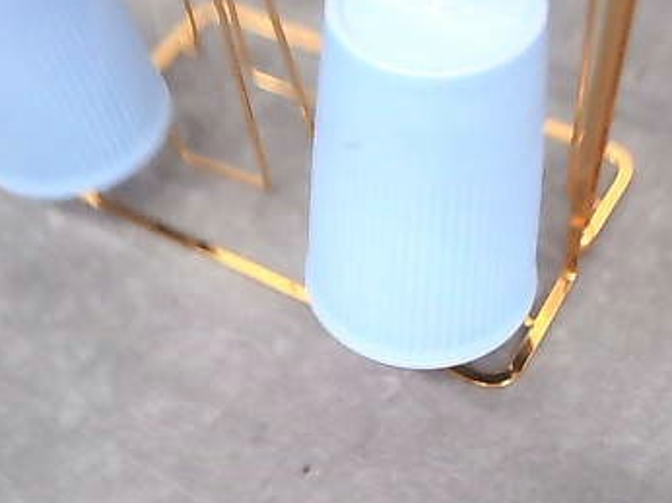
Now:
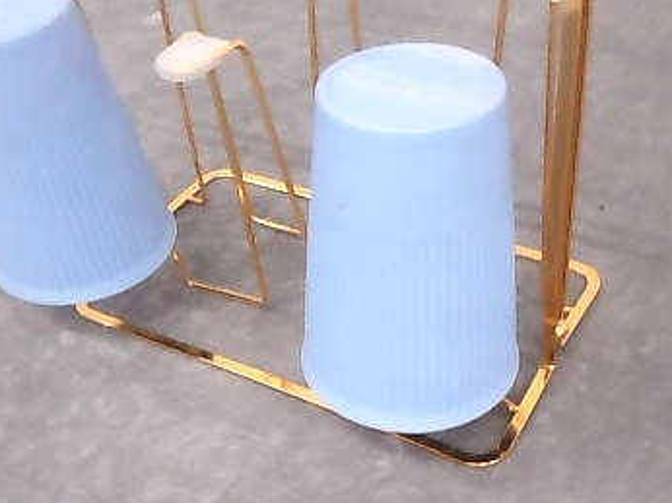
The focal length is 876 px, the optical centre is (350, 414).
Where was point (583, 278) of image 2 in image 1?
[614, 167]
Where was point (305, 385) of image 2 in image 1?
[312, 286]
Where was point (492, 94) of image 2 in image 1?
[527, 28]
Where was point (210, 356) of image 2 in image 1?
[211, 248]
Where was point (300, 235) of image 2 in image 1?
[302, 104]
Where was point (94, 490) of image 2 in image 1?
[95, 400]
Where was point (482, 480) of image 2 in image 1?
[493, 402]
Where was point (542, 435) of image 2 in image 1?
[558, 354]
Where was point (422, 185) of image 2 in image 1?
[446, 132]
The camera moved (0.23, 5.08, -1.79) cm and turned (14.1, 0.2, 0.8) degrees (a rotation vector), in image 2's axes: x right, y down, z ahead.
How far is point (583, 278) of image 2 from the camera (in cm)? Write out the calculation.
In image 1: (614, 167)
Lens distortion: small
With the camera's turn undone = (614, 167) rotated by (-14.1, -0.2, -0.8) degrees = (599, 385)
Disparity in y = 385 - 278 = 107 px
Pixels from centre = 385 - 414 = -29 px
Depth = (focal length * move down - pixels from centre * move ahead) / disparity = (876 * 5.08 - (-29) * (-1.79)) / 107 = (4450.08 - 51.91) / 107 = 4398.17 / 107 = 41.1 cm
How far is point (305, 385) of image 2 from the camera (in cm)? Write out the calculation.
In image 1: (312, 286)
Lens distortion: small
With the camera's turn undone = (312, 286) rotated by (-14.1, -0.2, -0.8) degrees = (309, 503)
Disparity in y = 503 - 385 = 118 px
Pixels from centre = 503 - 414 = 89 px
Depth = (focal length * move down - pixels from centre * move ahead) / disparity = (876 * 5.08 - 89 * (-1.79)) / 118 = (4450.08 - (-159.31)) / 118 = 4609.39 / 118 = 39.1 cm
